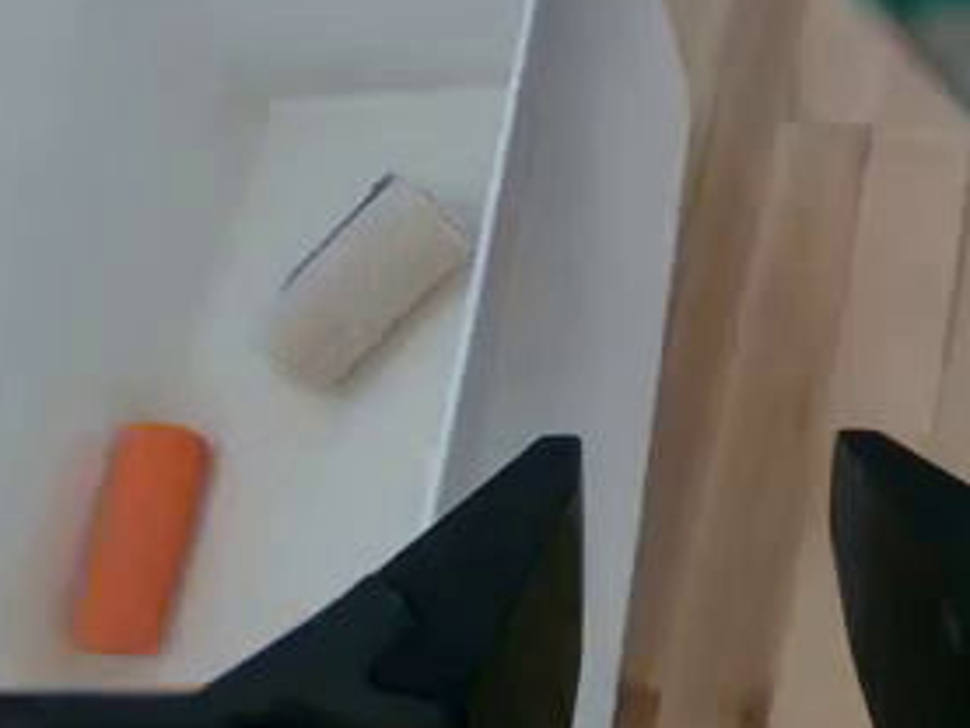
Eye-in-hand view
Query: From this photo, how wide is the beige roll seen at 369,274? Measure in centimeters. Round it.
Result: 5
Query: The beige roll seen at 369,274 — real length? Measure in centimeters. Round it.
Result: 11
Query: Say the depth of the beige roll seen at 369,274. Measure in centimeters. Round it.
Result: 54
